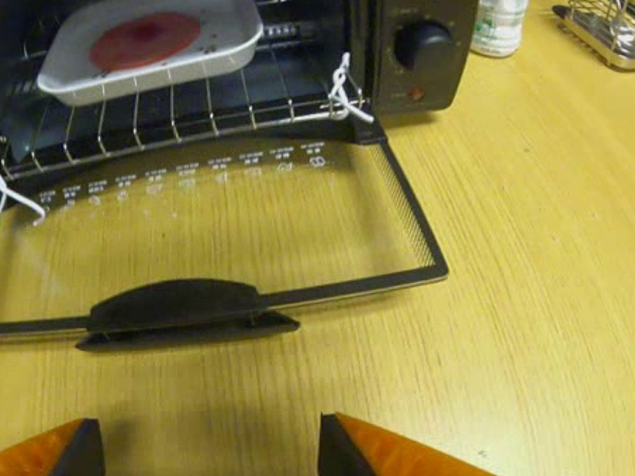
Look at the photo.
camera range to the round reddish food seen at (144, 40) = 26.1 centimeters
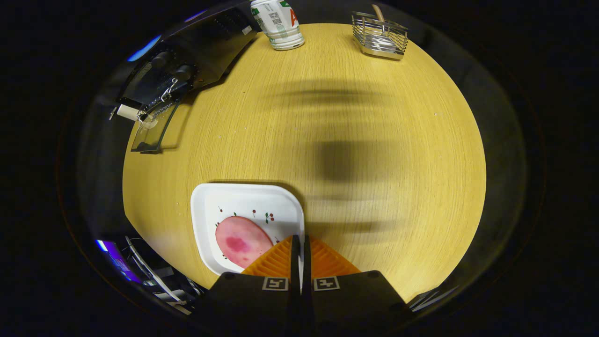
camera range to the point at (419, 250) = 11.4 centimeters
